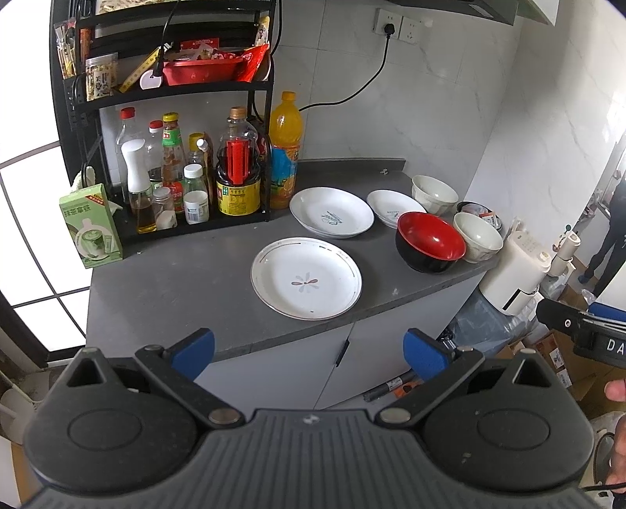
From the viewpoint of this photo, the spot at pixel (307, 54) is 62.8cm away.
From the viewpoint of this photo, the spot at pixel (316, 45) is 61.7cm away.
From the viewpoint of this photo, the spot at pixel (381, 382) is 109.4cm away.
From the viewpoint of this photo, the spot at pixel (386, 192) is 82.2cm away.
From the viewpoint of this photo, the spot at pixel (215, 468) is 4.1cm away.
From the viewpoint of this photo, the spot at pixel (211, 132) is 67.2cm away.
